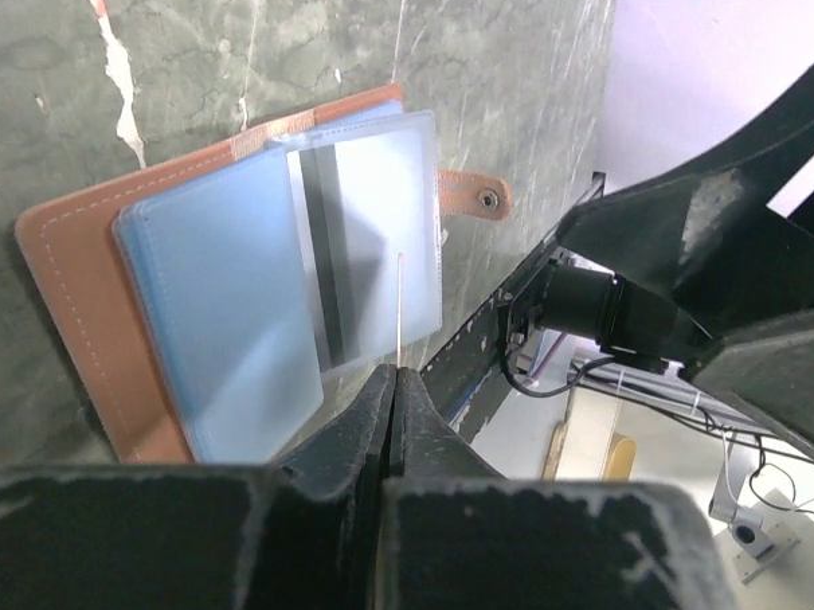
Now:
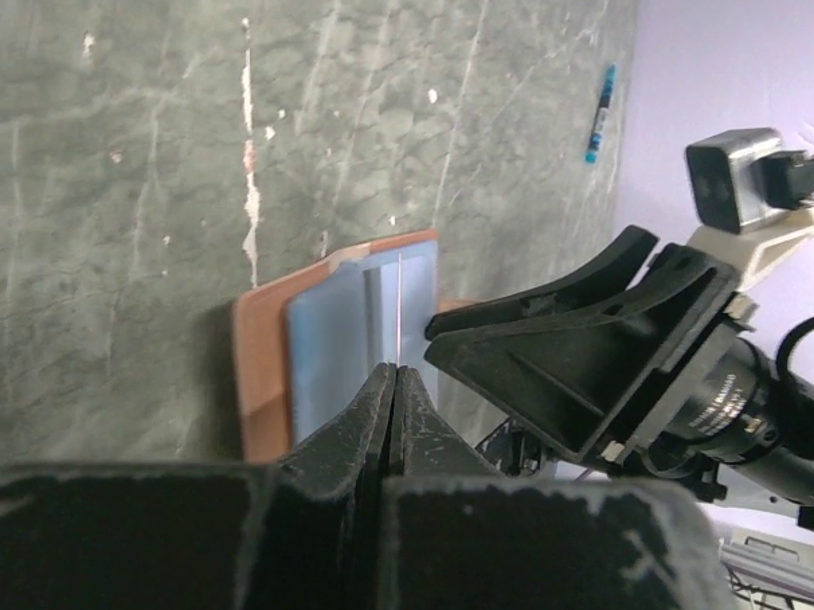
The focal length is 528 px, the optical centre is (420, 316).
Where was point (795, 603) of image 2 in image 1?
[763, 439]
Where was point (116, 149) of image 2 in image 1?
out of view
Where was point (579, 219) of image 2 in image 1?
[571, 57]
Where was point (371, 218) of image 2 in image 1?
[307, 74]
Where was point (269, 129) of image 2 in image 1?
out of view
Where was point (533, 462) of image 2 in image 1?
[520, 336]
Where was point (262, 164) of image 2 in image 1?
[121, 1]
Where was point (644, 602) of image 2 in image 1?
on the gripper
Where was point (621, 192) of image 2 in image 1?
[618, 20]
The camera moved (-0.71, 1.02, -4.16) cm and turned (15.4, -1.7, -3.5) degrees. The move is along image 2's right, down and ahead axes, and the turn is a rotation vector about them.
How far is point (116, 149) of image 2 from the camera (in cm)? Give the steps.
Same point in image 1: out of view, so can't triangulate
Depth: about 13.4 cm
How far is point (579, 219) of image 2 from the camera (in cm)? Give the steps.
Same point in image 1: (571, 57)
Lens distortion: small
Without the rotation = (571, 57) rotated by (-15.4, 1.7, 3.5) degrees = (585, 224)
Parallax in x = 585 - 579 = 6 px, too small to triangulate
Depth: about 53.0 cm
